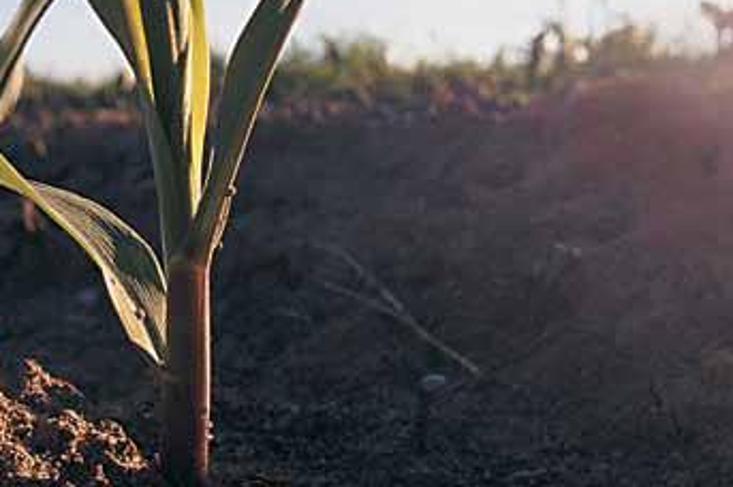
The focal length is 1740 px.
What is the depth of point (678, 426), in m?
0.465
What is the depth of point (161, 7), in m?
0.396
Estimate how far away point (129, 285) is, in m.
0.397
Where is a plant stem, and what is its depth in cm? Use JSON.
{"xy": [186, 381], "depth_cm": 39.9}
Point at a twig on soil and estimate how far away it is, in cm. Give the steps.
Pixel: (392, 308)
Endpoints: (319, 246), (479, 376)
Span in pixels = sqrt((479 - 319)^2 + (376 - 246)^2) = 206 px
Physical span ≈ 7.0 cm
Distance from the camera = focal length * physical span / span in pixels = 1740 * 7.0 / 206 = 59.1 cm
